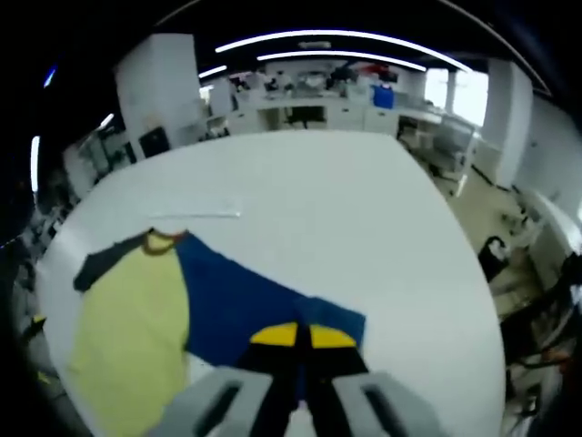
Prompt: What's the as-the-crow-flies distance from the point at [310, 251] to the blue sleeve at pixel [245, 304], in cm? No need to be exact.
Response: 12 cm

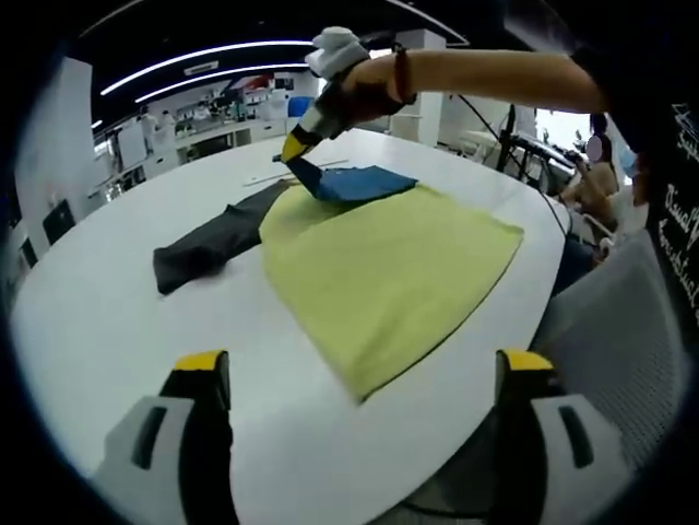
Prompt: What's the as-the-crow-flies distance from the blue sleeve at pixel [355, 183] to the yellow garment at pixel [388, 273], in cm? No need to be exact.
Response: 26 cm

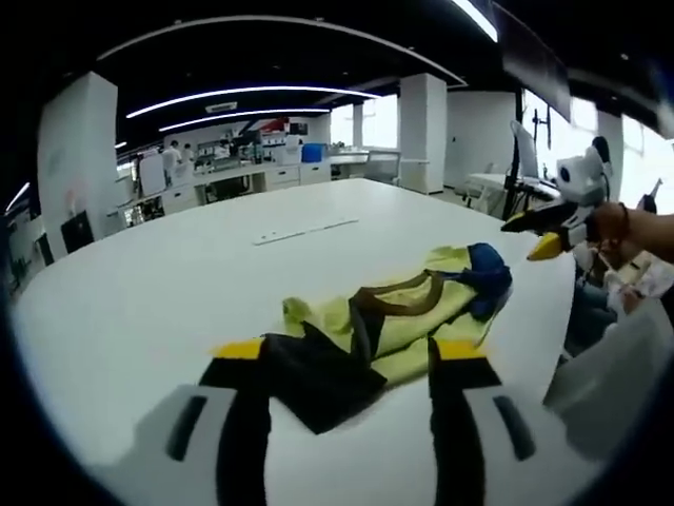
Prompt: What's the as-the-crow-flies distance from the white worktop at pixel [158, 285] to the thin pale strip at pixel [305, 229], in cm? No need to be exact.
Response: 39 cm

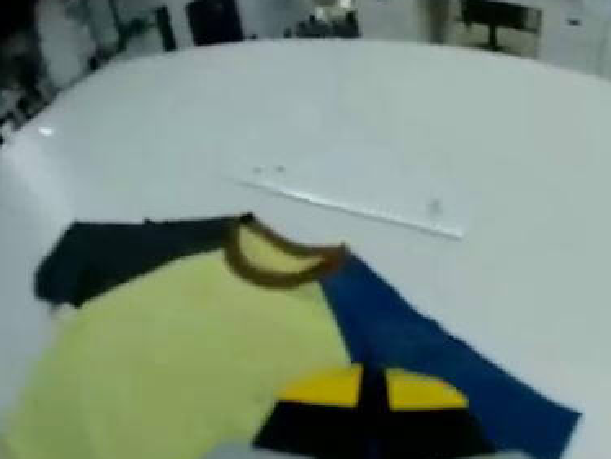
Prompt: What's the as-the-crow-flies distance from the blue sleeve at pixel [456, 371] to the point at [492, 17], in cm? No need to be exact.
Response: 307 cm

